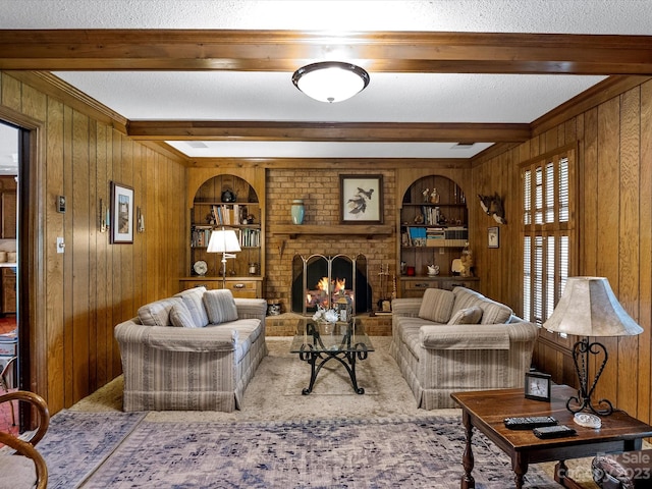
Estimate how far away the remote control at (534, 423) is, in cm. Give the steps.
Opposite edges: (504, 424), (558, 422)
Physical size across the line of sight ≈ 24.5 cm
Size in pixels = √((558 - 504)² + (424 - 422)²) = 54 px
Focal length ≈ 410 px
Distance from the camera = focal length × physical size / size in pixels = 410 × 24.5 / 54 = 186.0 cm
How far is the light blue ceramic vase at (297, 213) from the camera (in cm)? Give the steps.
Opposite edges: (297, 199), (297, 224)
Physical size across the line of sight ≈ 38.3 cm
Size in pixels = 224 - 199 = 25 px
Distance from the camera = focal length × physical size / size in pixels = 410 × 38.3 / 25 = 628.1 cm
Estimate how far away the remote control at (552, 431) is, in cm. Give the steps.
Opposite edges: (533, 434), (575, 430)
Physical size across the line of sight ≈ 18.0 cm
Size in pixels = √((575 - 533)² + (434 - 430)²) = 42 px
Distance from the camera = focal length × physical size / size in pixels = 410 × 18.0 / 42 = 175.7 cm
